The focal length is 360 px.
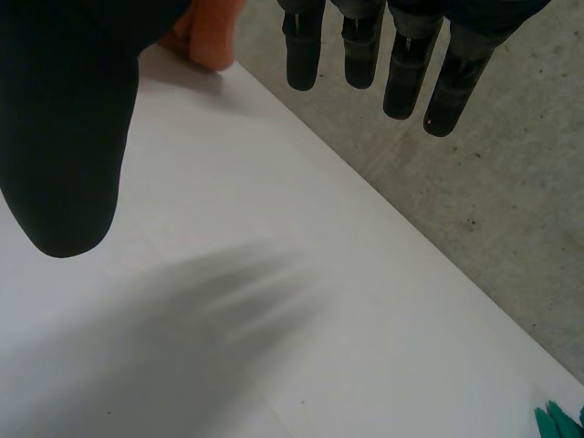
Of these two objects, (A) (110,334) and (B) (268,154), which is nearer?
(A) (110,334)

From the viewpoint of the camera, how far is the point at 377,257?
463 millimetres

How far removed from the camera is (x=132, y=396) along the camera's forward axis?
17.0 cm

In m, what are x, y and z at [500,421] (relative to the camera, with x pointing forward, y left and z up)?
(0.344, -0.205, -0.198)

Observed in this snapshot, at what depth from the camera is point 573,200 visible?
55.7 centimetres

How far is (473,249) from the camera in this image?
2.104 feet

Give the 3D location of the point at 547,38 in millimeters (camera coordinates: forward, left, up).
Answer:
(553, -401, 275)

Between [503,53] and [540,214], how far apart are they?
27.2cm

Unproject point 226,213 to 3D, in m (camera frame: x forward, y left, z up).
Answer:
(0.335, 0.058, 0.003)

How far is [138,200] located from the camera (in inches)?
10.91

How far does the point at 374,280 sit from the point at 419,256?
19.1 centimetres

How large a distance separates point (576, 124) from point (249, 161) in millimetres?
504

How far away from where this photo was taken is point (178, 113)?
435 millimetres

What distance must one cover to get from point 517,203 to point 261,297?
522mm

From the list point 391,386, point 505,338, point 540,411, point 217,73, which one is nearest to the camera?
point 391,386

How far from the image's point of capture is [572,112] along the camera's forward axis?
1.791ft

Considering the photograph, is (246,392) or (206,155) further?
(206,155)

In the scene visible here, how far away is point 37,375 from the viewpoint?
0.508ft

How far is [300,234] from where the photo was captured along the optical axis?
1.273 ft

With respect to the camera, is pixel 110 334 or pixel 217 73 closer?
pixel 110 334

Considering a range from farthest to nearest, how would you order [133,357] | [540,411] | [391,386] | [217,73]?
[217,73] > [540,411] > [391,386] > [133,357]

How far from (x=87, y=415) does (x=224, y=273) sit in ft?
0.44

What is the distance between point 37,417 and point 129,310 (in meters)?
0.07
